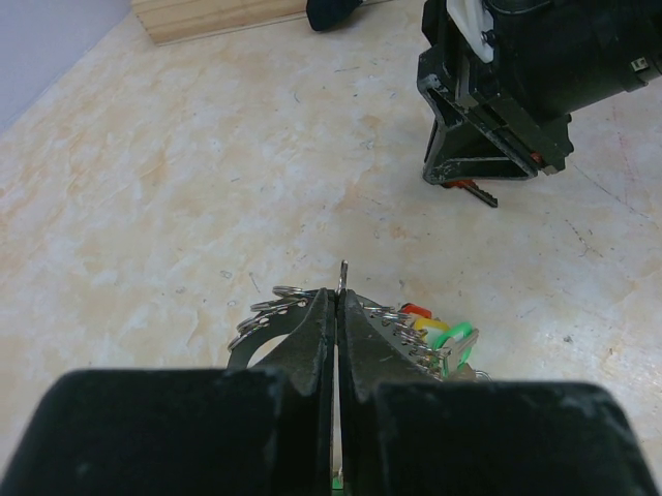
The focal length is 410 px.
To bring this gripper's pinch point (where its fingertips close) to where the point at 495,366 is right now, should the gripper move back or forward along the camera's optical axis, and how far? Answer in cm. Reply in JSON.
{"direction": "forward", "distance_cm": 8.2}

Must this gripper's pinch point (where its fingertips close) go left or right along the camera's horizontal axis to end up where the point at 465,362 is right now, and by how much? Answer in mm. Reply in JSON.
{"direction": "right", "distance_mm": 75}

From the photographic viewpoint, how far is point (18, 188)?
419 millimetres

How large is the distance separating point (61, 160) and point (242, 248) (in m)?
0.263

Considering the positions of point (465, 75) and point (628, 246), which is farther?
point (628, 246)

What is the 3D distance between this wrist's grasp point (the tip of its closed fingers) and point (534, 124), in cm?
12.8

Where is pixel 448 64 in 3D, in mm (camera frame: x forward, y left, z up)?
(180, -50, 83)

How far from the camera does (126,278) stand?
326 millimetres

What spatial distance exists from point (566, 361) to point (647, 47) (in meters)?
0.157

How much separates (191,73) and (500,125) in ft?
1.205

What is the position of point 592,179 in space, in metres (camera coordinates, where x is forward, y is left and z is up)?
(0.273, -0.175, 0.047)

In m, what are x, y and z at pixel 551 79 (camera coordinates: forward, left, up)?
(0.178, -0.096, 0.076)

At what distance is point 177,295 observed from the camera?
30.7 centimetres

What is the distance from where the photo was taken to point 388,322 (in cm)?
17.0

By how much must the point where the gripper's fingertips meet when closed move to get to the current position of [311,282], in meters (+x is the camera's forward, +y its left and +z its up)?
(0.136, 0.018, -0.005)

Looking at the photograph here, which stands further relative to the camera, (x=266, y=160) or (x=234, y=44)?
(x=234, y=44)

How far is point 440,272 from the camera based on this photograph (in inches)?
10.50

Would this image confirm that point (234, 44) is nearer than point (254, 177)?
No

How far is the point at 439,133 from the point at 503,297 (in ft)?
0.352

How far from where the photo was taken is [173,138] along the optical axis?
0.398 meters

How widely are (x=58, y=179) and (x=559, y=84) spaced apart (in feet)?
1.473

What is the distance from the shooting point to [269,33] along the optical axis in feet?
1.466

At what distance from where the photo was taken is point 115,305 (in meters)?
0.316

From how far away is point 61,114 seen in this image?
18.47 inches

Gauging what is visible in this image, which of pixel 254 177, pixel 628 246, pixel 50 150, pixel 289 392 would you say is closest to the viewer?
pixel 289 392

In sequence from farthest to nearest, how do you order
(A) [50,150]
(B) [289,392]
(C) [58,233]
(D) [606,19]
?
(A) [50,150] → (C) [58,233] → (D) [606,19] → (B) [289,392]

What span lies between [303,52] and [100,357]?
33.8 cm
